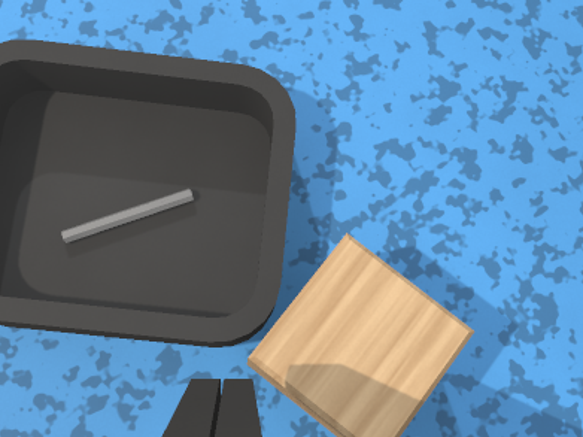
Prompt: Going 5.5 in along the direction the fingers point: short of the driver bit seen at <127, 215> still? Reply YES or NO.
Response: NO.

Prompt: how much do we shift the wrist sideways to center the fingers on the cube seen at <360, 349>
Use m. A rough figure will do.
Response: Right by 0.03 m.

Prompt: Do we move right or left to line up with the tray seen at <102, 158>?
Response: Left.

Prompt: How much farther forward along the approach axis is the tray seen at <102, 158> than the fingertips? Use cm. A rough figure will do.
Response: Around 9 cm.

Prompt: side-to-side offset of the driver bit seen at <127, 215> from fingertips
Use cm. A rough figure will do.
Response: Left by 4 cm.

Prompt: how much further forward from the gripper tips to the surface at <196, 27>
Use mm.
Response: Around 124 mm.

